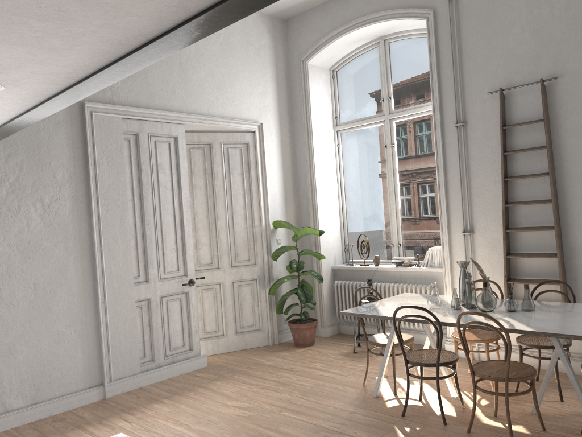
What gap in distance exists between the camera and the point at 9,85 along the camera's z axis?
106 inches

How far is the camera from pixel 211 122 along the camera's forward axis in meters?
6.08

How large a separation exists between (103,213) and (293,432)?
2824 mm

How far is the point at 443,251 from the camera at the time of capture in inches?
220

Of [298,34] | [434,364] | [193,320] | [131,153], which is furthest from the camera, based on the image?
[298,34]

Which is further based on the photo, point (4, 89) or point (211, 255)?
point (211, 255)

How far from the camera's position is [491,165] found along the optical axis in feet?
17.0

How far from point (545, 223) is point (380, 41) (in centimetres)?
320

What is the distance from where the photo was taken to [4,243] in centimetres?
441

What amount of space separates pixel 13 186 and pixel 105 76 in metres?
2.43

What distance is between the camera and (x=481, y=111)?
206 inches

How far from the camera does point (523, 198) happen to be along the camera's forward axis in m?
4.99

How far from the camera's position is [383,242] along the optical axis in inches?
266

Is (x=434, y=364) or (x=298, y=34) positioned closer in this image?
(x=434, y=364)

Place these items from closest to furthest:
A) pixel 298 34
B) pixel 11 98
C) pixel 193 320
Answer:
pixel 11 98
pixel 193 320
pixel 298 34

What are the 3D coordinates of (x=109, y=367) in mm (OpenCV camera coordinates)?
(-1809, 1442, 5037)

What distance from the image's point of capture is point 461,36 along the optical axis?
210 inches

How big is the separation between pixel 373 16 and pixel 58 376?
17.1ft

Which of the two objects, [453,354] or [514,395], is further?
[453,354]

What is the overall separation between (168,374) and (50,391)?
1227 millimetres

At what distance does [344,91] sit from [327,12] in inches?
42.3

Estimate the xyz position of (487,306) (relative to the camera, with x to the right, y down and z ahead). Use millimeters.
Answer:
(1574, 667, 4027)

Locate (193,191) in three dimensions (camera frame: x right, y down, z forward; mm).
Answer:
(-1216, -391, 6290)
